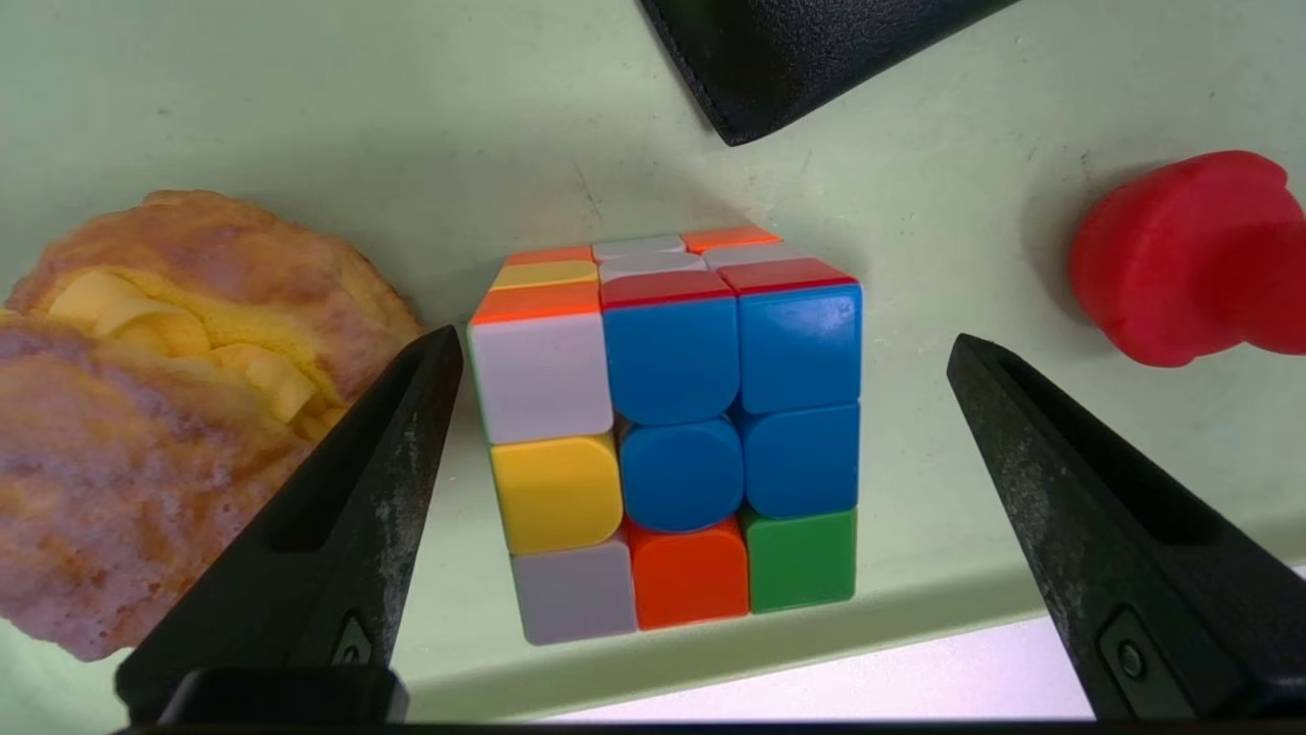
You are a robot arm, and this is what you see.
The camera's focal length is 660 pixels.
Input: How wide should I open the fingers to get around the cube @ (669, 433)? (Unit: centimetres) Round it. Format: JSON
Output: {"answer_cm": 2}
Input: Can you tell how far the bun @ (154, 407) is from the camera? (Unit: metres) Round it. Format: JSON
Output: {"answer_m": 0.09}
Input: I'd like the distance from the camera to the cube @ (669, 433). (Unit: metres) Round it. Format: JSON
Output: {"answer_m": 0.10}
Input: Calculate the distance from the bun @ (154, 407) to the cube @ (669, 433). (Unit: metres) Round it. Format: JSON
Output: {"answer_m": 0.07}
